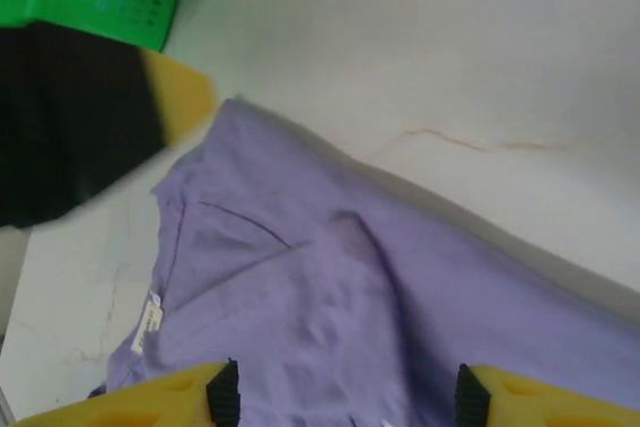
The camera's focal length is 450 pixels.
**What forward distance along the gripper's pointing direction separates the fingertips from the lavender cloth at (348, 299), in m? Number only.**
0.109

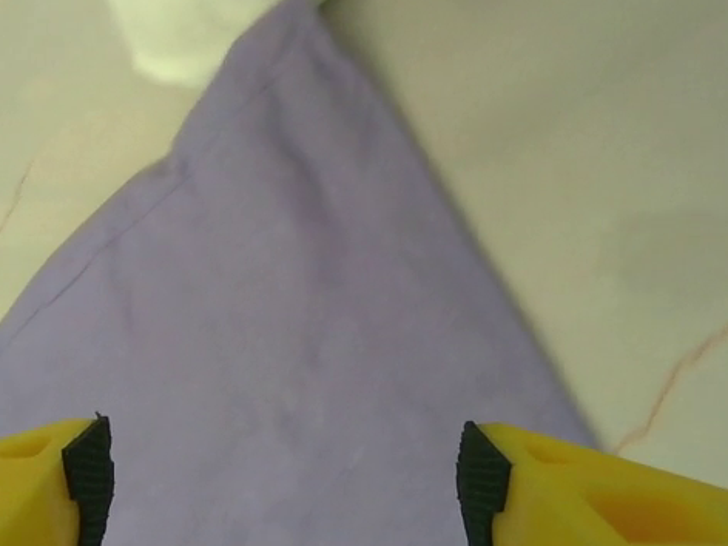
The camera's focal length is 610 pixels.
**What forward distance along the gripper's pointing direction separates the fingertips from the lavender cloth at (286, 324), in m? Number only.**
0.094

